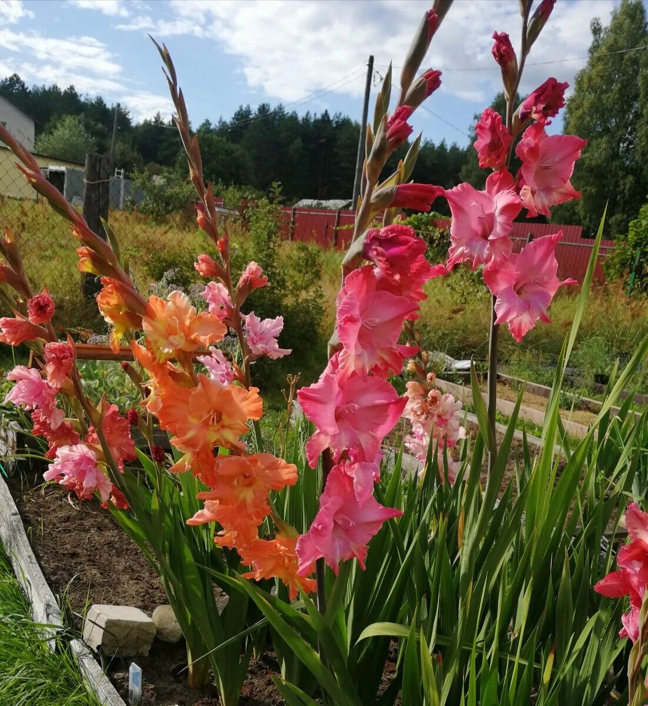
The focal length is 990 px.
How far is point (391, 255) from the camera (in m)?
1.88
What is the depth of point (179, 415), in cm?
195.8
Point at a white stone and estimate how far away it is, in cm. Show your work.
Pixel: (119, 630)
Endpoints: (83, 624), (154, 636)
Size in pixels = sqrt((154 - 83)**2 + (636 - 624)**2) = 72 px
Actual size ~ 18.0 cm
Depth = focal length * actual size / size in pixels = 990 * 18.0 / 72 = 247.5 cm
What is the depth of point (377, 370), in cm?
193.8
